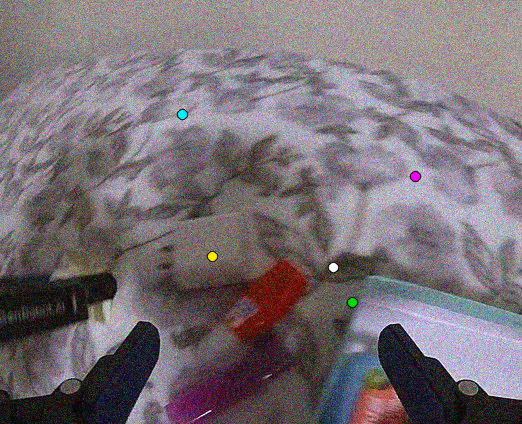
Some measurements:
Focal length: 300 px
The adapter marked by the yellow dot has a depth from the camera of 17 cm.
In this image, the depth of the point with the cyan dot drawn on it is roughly 29 cm.
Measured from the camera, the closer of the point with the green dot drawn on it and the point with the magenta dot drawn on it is the point with the green dot drawn on it.
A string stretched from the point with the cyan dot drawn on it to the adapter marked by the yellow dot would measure 18 cm.
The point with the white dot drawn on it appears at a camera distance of 18 cm.
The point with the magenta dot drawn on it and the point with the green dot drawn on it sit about 12 cm from each other.
